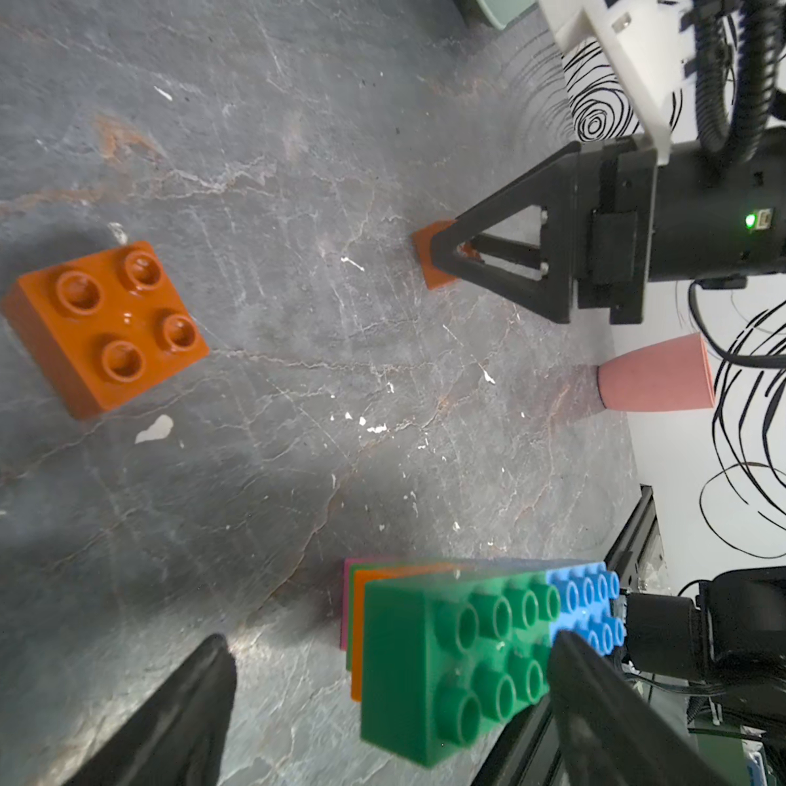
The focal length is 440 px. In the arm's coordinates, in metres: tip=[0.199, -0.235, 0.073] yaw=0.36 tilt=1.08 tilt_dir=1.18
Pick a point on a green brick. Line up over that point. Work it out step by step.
Green brick: at (451, 666)
Spot straight below the gripper: (388, 646)
Offset right in the image: about 0.009 m
Offset up in the image: about -0.004 m
Image right, in the arm's axes = (cos(yaw), sin(yaw)) = (cos(0.36), sin(0.36)) = (0.936, 0.352)
Image up, in the arm's axes = (-sin(yaw), cos(yaw)) = (-0.352, 0.936)
Move = offset right * image right + offset up * image up = 0.009 * (0.936, 0.352) + (-0.004) * (-0.352, 0.936) = (0.010, -0.001) m
Goal = tip + move = (0.199, -0.235) + (0.010, -0.001) = (0.209, -0.236) m
Distance to move = sqrt(0.010^2 + (-0.001)^2) = 0.010 m
Already lined up (within 0.02 m)? 0.010 < 0.02, so yes
